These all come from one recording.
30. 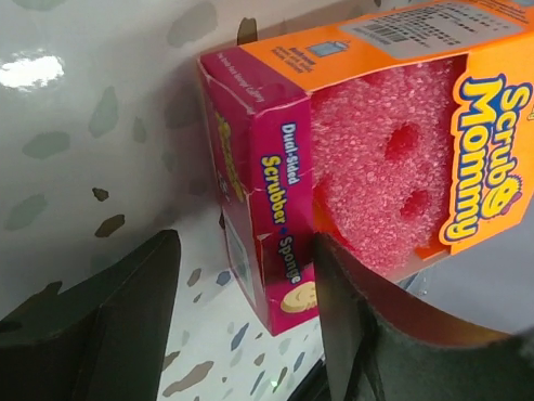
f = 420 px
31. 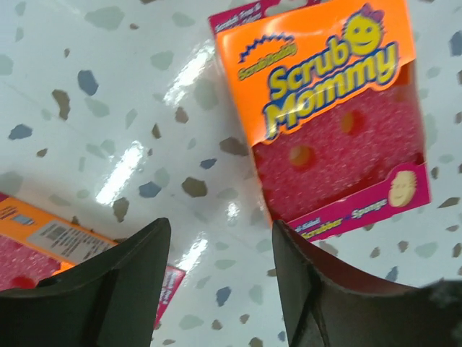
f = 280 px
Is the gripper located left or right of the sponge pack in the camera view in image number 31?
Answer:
left
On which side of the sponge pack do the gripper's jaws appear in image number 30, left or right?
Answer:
left
